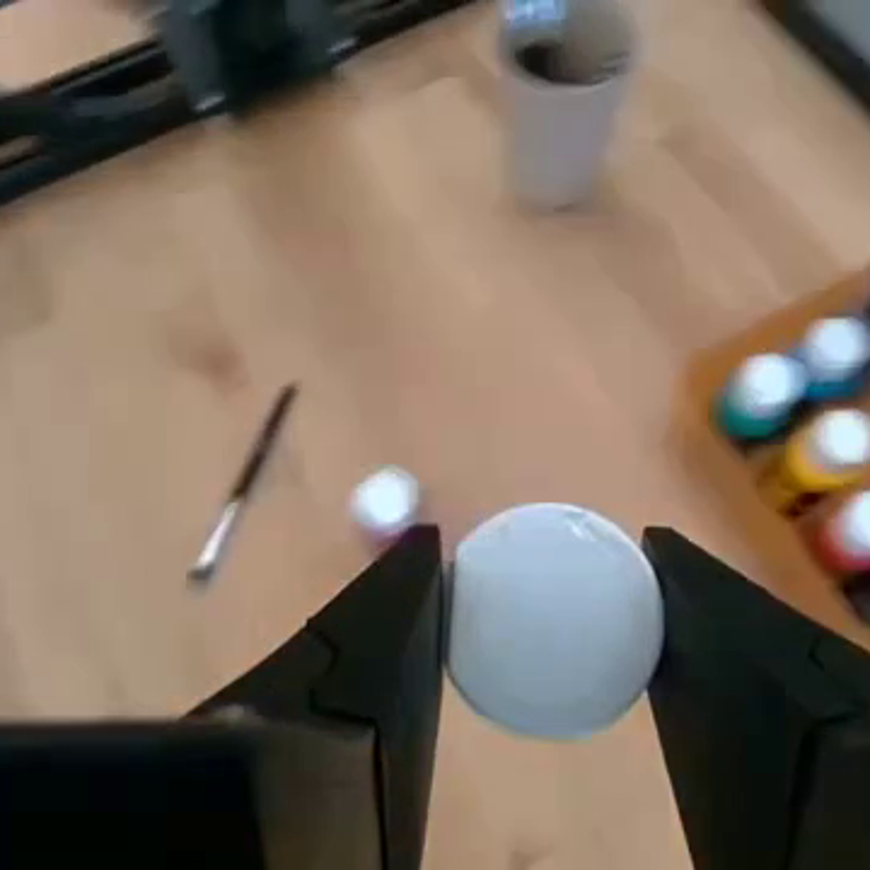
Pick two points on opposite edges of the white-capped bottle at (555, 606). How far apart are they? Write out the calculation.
True size ≈ 2.7 cm
Edges: (555, 503), (555, 738)
Size in pixels = 738 − 503 = 235 px
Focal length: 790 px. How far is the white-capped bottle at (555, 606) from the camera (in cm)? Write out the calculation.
Distance = focal length × true size ÷ size in pixels = 790 × 2.7 ÷ 235 = 9.1 cm
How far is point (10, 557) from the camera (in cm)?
45.9
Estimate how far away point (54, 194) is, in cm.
55.8
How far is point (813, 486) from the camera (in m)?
0.396
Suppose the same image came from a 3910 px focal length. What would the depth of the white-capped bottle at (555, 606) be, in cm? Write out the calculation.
Distance = focal length × true size ÷ size in pixels = 3910 × 2.7 ÷ 235 = 44.9 cm
